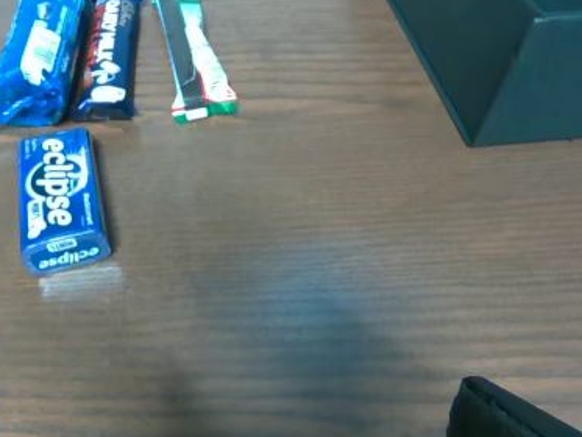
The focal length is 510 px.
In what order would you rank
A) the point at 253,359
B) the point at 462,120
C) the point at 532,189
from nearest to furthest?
the point at 253,359
the point at 532,189
the point at 462,120

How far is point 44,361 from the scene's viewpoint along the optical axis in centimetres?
20.6

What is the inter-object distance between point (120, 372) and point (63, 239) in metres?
0.066

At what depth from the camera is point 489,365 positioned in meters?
0.224

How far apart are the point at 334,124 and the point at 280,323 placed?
0.135 meters

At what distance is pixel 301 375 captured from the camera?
214mm

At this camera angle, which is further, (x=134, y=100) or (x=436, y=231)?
(x=134, y=100)

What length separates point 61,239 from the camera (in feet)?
0.722

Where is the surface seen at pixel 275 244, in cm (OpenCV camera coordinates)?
(-0.9, 1.3, 25.4)

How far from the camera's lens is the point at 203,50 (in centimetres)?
31.7

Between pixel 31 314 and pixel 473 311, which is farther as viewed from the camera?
pixel 473 311

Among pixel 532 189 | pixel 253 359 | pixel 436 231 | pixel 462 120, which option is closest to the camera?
pixel 253 359

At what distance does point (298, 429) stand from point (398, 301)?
0.075 m

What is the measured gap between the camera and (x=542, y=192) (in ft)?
0.938

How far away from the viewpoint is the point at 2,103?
27.2 cm

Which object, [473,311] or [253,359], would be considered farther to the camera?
[473,311]

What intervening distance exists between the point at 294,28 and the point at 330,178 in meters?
0.145

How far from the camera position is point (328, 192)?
276 mm

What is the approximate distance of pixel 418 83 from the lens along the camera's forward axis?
338 mm

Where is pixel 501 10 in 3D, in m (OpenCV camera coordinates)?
(0.099, -0.100, 0.261)

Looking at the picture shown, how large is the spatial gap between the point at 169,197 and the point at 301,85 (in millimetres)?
122

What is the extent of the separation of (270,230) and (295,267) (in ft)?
0.081

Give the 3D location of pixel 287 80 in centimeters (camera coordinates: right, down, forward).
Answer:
(-0.3, -8.9, 33.3)
